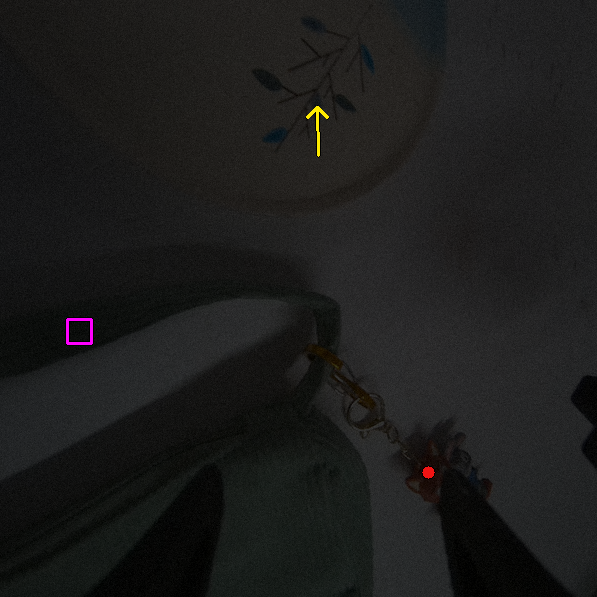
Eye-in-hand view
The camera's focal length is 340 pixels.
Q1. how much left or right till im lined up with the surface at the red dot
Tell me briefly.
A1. Probably 56 millimetres to the right.

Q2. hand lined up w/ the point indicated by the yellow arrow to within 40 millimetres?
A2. No.

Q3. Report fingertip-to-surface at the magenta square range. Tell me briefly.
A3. My estimate: 106 millimetres.

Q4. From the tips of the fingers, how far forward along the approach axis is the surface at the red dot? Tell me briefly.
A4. 69 millimetres ahead.

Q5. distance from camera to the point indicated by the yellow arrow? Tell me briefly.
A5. Close to 160 millimetres.

